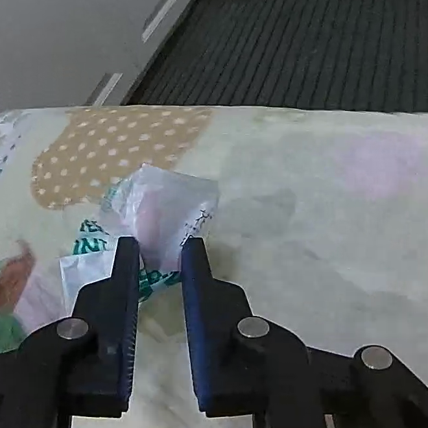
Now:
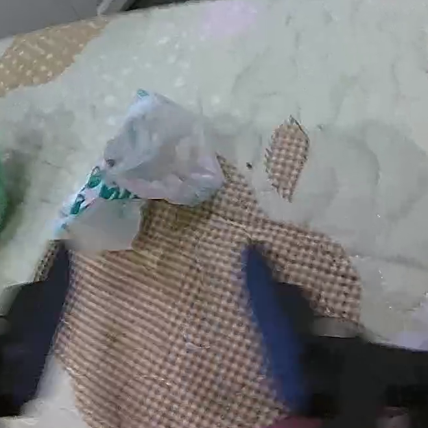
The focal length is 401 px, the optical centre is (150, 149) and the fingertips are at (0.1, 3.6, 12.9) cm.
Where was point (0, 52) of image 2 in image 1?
[51, 134]
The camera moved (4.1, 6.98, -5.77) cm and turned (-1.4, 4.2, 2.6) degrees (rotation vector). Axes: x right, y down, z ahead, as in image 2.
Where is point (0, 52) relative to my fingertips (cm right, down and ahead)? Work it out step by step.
Match in image 1: (51, 134)
Lens distortion: too large to triangulate
Depth ≈ 32.3 cm
Right of the camera ≈ -13.0 cm
Down from the camera ≈ -8.4 cm
From the fingertips = (right, down, depth) - fingertips = (-13.0, -8.4, 32.3) - (0.1, 3.6, 12.9) = (-13.1, -12.0, 19.4) cm
Between the fingers? no
